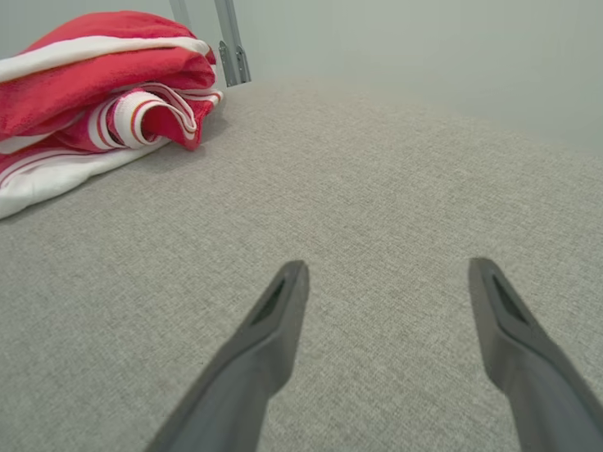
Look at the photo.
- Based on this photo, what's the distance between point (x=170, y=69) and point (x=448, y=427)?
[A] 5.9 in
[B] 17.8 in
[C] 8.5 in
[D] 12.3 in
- D
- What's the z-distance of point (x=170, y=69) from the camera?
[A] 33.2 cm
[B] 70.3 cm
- A
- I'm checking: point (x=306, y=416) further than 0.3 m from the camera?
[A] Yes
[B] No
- B
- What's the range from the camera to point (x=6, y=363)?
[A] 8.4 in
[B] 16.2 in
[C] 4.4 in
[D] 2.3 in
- A
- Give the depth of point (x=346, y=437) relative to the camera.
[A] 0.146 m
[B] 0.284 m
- A
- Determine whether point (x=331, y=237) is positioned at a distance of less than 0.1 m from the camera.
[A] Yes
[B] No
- B
